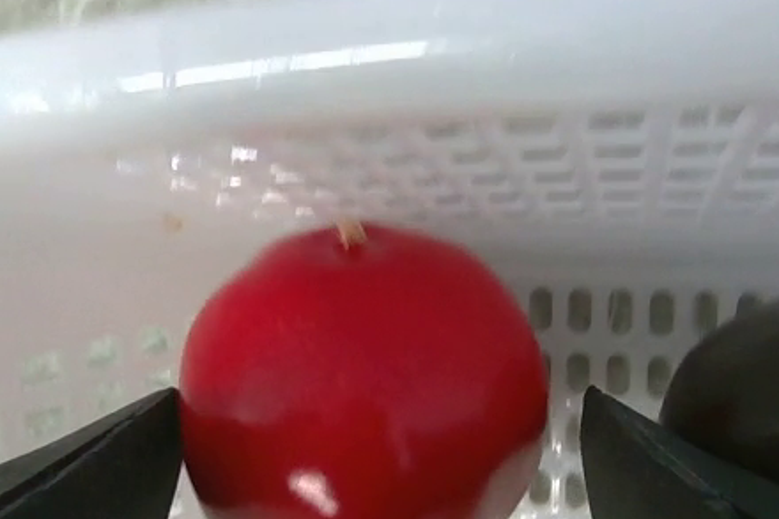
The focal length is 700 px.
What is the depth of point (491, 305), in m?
0.13
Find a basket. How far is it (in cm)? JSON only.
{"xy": [36, 133], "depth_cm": 9.3}
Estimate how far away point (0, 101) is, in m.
0.09
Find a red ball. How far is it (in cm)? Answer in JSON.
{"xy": [354, 372], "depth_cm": 11.7}
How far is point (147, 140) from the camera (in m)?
0.09
